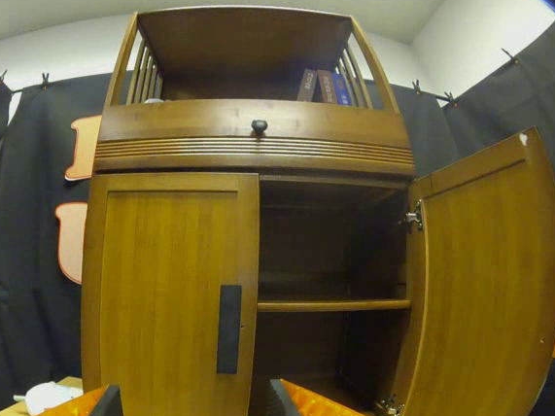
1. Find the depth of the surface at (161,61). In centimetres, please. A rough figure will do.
89 centimetres.
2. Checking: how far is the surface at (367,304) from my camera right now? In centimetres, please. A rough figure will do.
47 centimetres.
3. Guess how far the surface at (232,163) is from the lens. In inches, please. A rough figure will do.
20 inches.
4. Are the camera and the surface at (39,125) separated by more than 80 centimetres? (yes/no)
Yes.
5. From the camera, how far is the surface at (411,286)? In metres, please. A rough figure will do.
0.50 metres.
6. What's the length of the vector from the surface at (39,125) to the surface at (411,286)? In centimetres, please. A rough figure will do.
142 centimetres.
